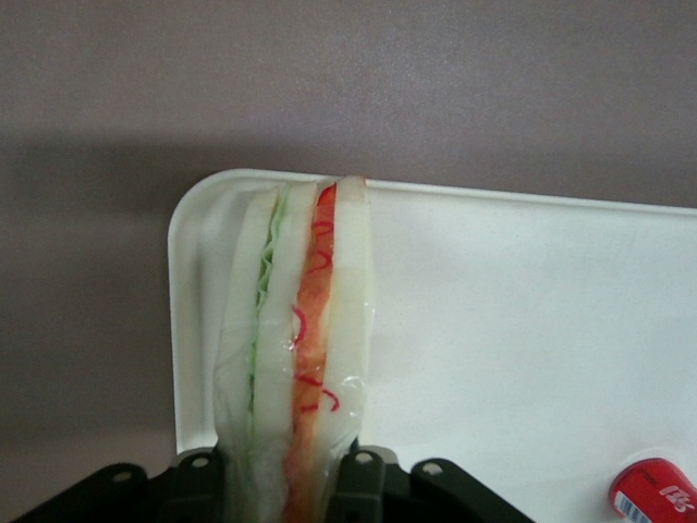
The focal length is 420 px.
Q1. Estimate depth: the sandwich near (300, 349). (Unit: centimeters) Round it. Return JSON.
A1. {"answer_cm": 13}

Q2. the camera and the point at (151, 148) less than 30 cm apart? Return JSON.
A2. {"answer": true}

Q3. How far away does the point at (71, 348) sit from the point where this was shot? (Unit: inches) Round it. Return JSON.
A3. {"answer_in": 8}

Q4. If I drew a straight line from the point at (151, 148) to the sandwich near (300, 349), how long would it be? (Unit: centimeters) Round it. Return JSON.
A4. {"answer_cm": 12}

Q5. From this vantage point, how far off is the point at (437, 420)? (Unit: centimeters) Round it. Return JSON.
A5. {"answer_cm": 24}

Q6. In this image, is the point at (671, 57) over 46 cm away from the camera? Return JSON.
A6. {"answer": false}

